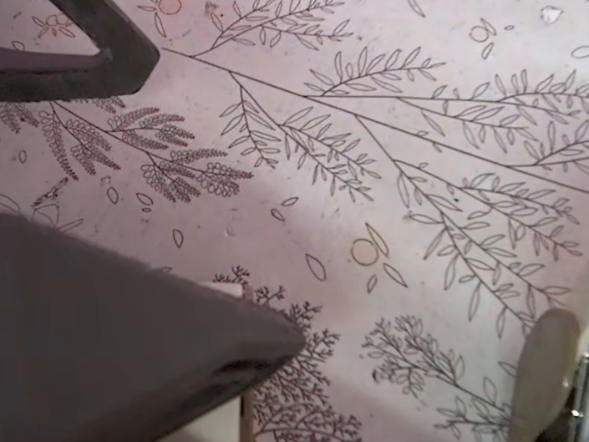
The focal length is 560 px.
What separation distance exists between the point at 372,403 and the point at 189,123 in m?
0.093

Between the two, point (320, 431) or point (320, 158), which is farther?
point (320, 158)

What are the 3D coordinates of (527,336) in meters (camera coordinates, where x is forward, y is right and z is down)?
(0.161, 0.056, 0.026)

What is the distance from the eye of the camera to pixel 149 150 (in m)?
0.173

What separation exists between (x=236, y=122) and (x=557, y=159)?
93mm

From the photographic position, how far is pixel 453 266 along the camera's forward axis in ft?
0.546

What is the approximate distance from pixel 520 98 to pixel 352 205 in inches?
2.47

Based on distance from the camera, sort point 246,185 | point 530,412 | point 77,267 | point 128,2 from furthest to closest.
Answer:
point 128,2 > point 246,185 > point 530,412 > point 77,267

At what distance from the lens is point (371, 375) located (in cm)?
15.4

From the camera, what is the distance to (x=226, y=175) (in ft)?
0.564

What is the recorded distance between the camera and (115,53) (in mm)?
137

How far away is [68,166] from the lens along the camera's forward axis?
0.169 meters

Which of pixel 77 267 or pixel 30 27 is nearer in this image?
pixel 77 267

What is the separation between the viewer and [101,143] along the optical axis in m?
0.173

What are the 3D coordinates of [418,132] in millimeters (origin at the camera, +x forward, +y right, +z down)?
(182, 36, -26)

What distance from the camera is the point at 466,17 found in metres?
0.200

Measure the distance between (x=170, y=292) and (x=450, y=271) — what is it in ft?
0.372

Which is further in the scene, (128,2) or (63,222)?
(128,2)

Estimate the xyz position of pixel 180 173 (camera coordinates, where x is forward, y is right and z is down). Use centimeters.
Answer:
(17.1, -3.6, -1.4)

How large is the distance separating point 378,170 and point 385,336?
0.046 metres

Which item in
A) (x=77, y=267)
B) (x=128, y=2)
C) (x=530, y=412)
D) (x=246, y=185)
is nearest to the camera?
(x=77, y=267)

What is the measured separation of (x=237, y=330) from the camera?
0.264ft

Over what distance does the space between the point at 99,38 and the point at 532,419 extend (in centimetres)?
12.9
